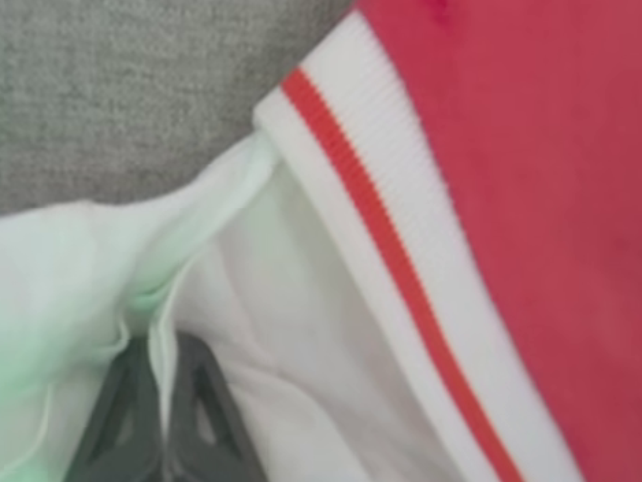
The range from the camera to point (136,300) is 9 cm.
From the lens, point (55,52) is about 8 cm away.
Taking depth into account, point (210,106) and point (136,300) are 3 cm apart.
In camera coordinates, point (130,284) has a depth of 8 cm.
